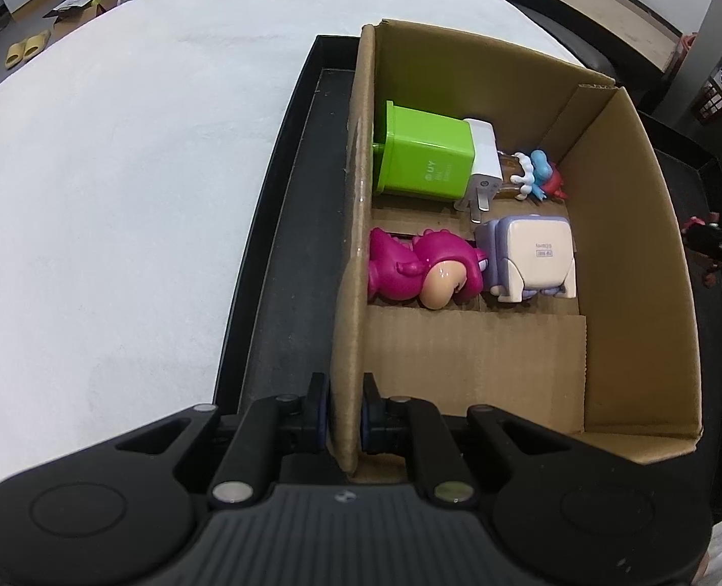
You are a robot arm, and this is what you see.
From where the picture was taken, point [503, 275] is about 170 mm away.
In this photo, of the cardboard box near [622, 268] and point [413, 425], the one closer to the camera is point [413, 425].
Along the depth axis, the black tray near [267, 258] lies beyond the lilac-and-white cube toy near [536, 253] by 35 mm.
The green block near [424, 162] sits 178 mm from the camera.
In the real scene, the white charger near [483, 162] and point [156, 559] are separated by 205 mm, point to point.
